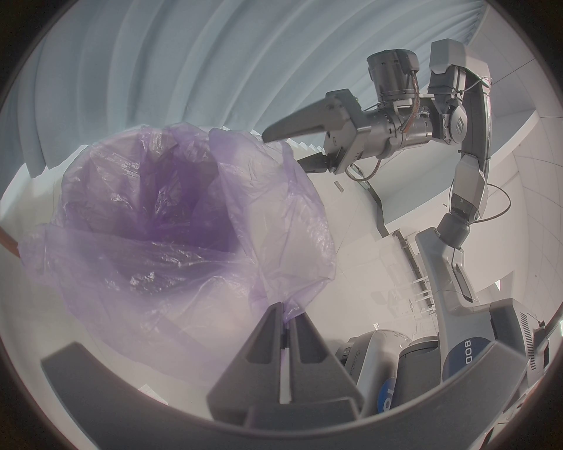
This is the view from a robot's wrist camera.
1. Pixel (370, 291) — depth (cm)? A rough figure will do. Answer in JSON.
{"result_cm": 79}
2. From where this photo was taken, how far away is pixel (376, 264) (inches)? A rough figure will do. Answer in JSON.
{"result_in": 41}
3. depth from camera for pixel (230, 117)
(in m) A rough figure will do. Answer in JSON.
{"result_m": 0.56}
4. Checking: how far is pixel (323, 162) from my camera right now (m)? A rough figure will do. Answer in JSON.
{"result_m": 0.19}
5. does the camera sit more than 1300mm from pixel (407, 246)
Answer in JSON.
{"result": true}
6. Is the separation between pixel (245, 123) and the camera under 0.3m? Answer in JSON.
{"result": false}
